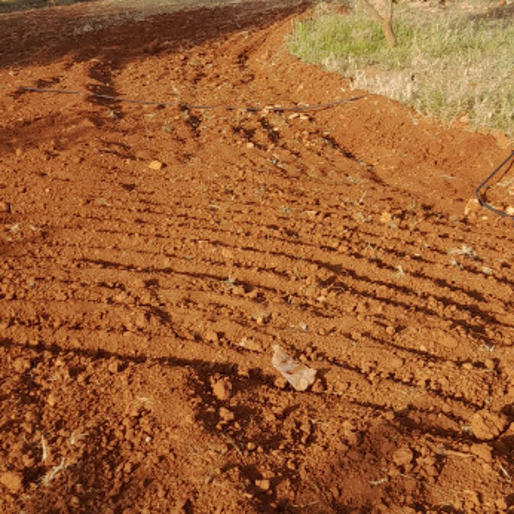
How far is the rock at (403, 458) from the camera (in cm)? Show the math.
Opposite edges: (392, 457), (413, 457)
Physical span ≈ 7.4 cm
Apparent span = 413 - 392 = 21 px
Focal length ≈ 640 px
Depth = focal length · physical span / apparent span = 640 · 7.4 / 21 = 225.5 cm
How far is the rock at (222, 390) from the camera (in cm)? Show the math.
Opposite edges: (221, 377), (221, 401)
Physical span ≈ 10.0 cm
Apparent span = 401 - 377 = 24 px
Depth = focal length · physical span / apparent span = 640 · 10.0 / 24 = 266.7 cm
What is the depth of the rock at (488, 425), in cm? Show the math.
Opposite edges: (469, 423), (507, 423)
Physical span ≈ 14.5 cm
Apparent span = 507 - 469 = 38 px
Depth = focal length · physical span / apparent span = 640 · 14.5 / 38 = 244.2 cm
